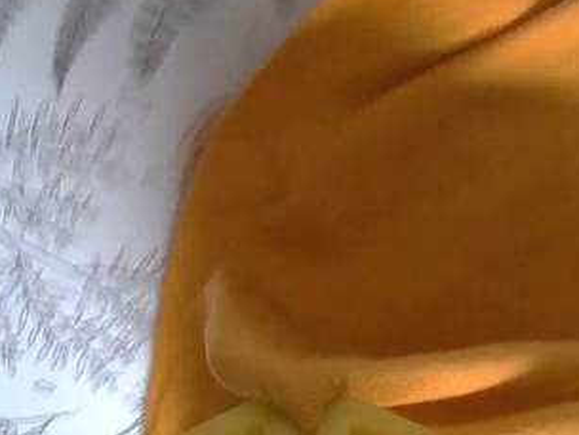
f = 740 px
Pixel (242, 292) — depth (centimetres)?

20.4 centimetres

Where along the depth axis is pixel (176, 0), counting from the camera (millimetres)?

197 millimetres

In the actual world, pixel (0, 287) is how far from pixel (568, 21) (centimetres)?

17.8 centimetres

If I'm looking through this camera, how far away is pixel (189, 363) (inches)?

8.3 inches

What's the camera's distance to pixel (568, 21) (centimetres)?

21.4 centimetres

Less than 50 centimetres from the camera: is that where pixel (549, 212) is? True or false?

True

